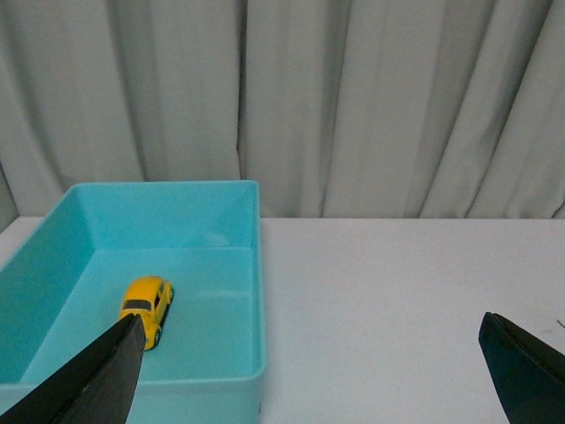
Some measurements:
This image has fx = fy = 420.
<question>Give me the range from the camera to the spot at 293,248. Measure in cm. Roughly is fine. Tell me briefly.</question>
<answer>The spot at 293,248 sits about 60 centimetres away.</answer>
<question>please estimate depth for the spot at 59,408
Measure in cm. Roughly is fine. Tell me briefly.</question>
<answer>The camera is 7 centimetres from the spot at 59,408.</answer>
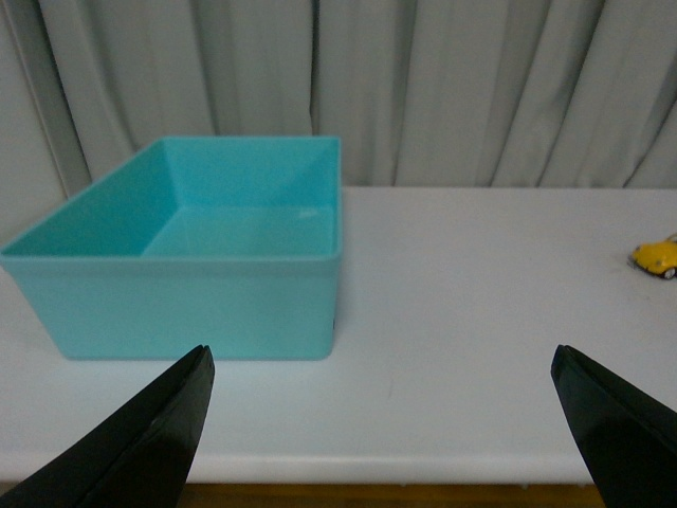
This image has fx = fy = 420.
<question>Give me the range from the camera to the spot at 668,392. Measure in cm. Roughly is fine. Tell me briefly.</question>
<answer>The spot at 668,392 sits about 34 centimetres away.</answer>
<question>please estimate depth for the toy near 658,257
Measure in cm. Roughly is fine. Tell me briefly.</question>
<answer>The camera is 48 centimetres from the toy near 658,257.</answer>
